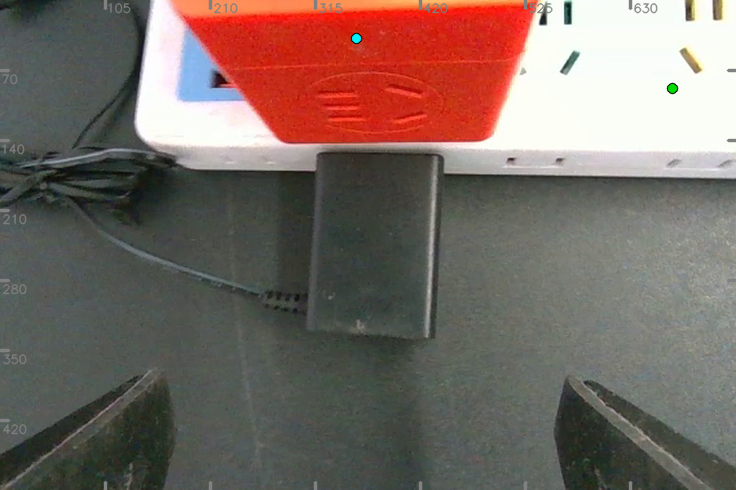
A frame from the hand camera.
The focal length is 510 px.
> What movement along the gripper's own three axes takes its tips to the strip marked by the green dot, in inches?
In gripper coordinates, the offset from the fingertips to the strip marked by the green dot is 2.9 in to the right, 2.0 in up and 2.1 in forward.
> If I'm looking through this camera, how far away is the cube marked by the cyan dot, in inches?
From the lens, the cube marked by the cyan dot is about 3.1 in away.
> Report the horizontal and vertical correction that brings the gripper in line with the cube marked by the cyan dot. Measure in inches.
Aligning the claw with the cube marked by the cyan dot in the end effector's frame takes 0.1 in to the left and 2.5 in up.
